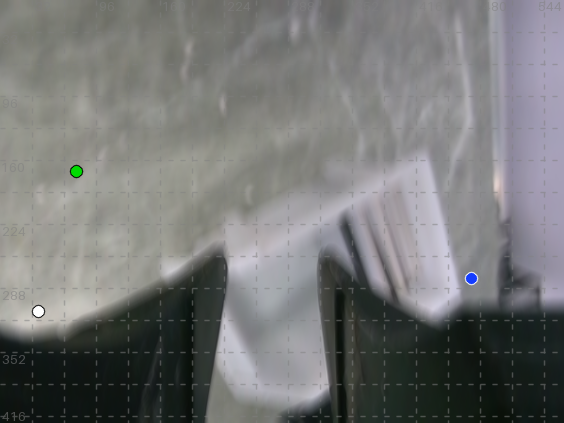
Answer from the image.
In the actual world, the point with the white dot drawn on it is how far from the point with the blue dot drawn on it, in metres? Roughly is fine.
0.40 meters
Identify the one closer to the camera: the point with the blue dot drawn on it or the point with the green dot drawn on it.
the point with the green dot drawn on it
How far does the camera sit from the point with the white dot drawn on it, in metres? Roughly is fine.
0.24 meters
